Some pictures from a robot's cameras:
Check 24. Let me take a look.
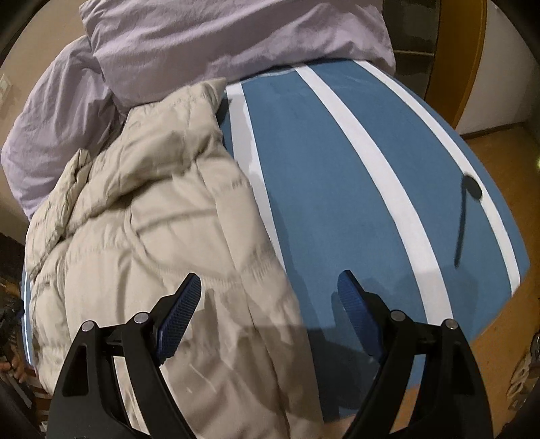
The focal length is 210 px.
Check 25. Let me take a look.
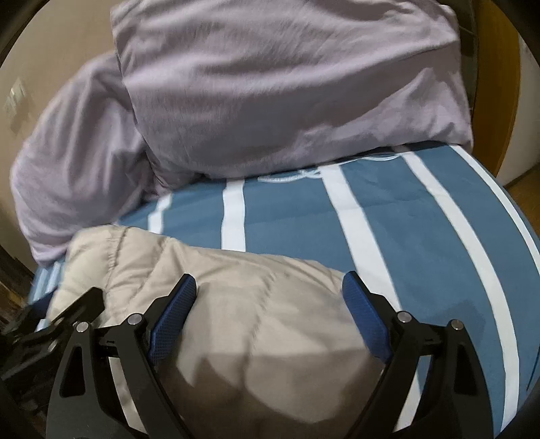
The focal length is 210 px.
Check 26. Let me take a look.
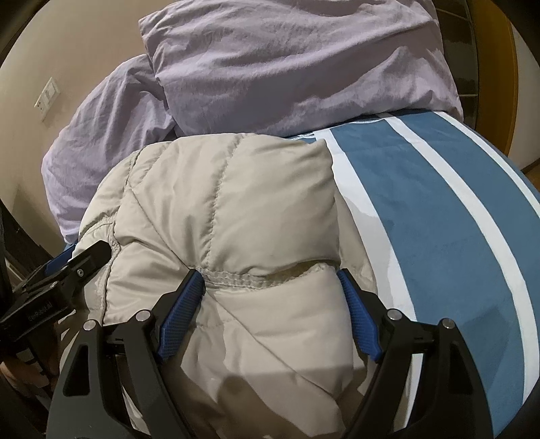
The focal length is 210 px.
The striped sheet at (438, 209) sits six inches from the camera.
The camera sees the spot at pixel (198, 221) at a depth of four inches.
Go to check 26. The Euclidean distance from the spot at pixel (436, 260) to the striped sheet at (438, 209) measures two inches.
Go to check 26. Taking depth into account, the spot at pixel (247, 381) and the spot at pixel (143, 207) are five inches apart.
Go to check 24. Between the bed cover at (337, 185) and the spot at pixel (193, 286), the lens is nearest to the spot at pixel (193, 286).
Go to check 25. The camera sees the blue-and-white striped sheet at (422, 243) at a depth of seven inches.
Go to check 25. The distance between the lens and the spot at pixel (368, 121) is nine inches.
